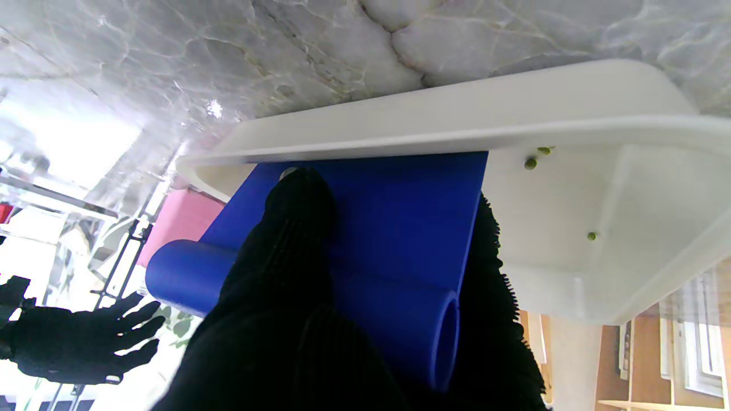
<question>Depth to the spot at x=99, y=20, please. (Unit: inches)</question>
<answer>Approximately 5.3 in.</answer>
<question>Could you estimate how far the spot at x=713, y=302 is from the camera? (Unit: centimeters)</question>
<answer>The spot at x=713, y=302 sits about 27.8 cm away.</answer>
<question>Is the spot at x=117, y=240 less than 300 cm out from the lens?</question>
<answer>Yes.</answer>
